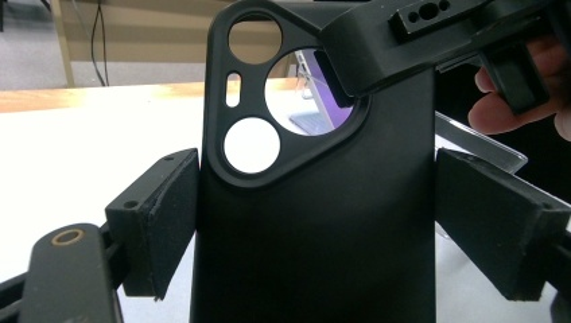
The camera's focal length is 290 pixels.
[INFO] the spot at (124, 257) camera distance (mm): 62
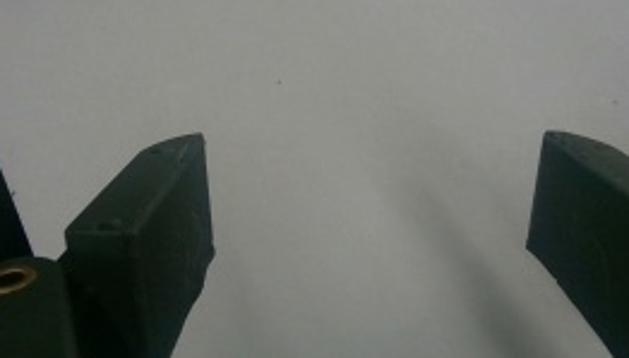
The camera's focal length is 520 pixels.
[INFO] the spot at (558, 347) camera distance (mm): 134
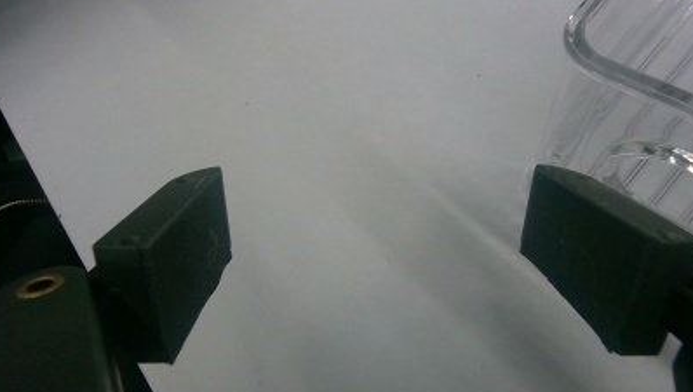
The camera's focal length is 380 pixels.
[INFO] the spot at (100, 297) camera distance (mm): 70
